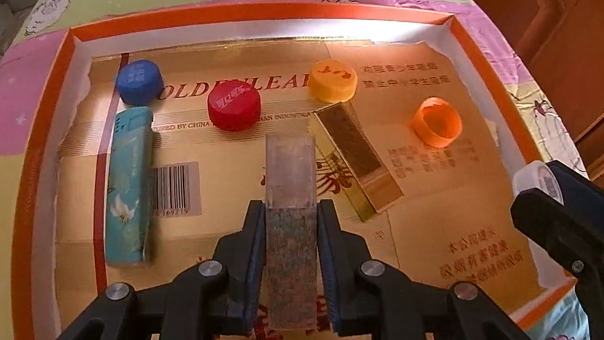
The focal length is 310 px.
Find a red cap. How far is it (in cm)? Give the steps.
Position in the image: (233, 102)
Opposite edges: (207, 105), (261, 105)
Size in pixels = 261 − 207 = 54 px
Physical size ≈ 2.9 cm
Distance = focal length × physical size ÷ size in pixels = 310 × 2.9 ÷ 54 = 16.6 cm
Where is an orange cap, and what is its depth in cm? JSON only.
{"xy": [435, 122], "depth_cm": 17.6}
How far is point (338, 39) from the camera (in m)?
0.22
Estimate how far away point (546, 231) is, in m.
0.08
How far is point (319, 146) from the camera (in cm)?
16.4
